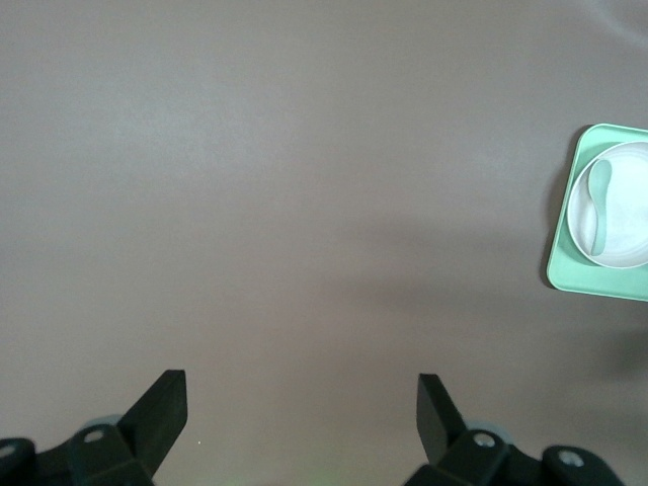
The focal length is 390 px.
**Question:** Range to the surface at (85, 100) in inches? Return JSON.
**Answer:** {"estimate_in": 22.3}

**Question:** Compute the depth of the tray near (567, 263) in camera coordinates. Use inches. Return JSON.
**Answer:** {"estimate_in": 25.0}

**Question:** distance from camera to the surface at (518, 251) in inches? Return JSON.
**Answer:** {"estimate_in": 24.9}

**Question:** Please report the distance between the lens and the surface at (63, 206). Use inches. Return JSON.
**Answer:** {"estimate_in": 23.2}

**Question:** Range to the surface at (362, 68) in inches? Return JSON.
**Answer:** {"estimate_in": 22.7}

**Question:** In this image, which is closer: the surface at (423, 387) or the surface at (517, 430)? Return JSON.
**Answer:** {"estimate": "surface at (423, 387)"}

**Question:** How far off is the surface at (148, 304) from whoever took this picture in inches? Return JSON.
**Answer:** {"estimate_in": 24.5}

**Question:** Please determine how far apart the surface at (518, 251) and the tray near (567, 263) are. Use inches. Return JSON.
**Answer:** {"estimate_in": 3.3}

